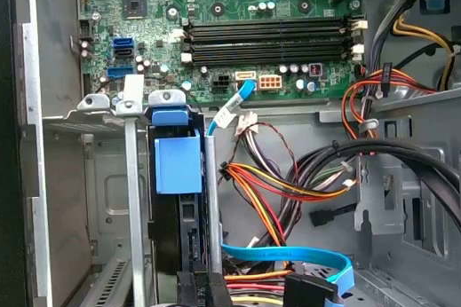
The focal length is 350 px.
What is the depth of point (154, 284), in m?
0.168
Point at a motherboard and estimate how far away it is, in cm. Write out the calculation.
Pixel: (202, 14)
Edge pixels: (80, 19), (355, 19)
Apparent size = 355 − 80 = 275 px
Real size ≈ 23.0 cm
Distance = focal length × real size ÷ apparent size = 350 × 23.0 ÷ 275 = 29.3 cm
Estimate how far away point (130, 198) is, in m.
0.167
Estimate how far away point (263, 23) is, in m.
0.295
